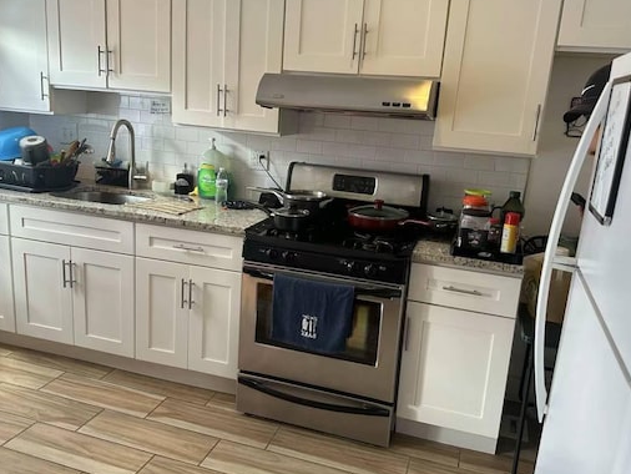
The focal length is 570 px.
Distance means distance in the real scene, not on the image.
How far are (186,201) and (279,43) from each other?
1.03 metres

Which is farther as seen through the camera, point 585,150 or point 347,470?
point 347,470

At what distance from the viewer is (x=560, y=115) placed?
2783 millimetres

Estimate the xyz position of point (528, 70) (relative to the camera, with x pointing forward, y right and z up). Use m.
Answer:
(2.49, 0.93, 0.73)

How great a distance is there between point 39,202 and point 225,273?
3.65 feet

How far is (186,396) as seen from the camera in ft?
9.86

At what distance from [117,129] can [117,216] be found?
0.71 metres

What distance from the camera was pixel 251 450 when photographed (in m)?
2.59

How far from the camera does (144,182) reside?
353cm

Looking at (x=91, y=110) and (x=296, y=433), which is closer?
(x=296, y=433)

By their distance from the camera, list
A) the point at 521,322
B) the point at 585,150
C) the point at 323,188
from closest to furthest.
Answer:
the point at 585,150, the point at 521,322, the point at 323,188

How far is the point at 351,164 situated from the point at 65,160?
65.8 inches

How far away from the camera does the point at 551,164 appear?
284 centimetres

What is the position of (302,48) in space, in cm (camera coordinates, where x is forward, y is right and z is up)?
(278, -6, 92)

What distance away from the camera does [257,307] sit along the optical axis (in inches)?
107

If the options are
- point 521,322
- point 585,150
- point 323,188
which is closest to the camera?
point 585,150

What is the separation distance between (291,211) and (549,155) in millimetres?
1313

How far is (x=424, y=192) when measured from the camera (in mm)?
2956

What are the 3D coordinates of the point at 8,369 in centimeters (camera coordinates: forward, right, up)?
(315, -169, -73)

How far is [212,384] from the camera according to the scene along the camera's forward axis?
307cm

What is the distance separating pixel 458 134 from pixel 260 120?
101cm

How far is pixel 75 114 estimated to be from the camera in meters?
3.54

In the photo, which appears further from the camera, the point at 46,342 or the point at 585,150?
the point at 46,342
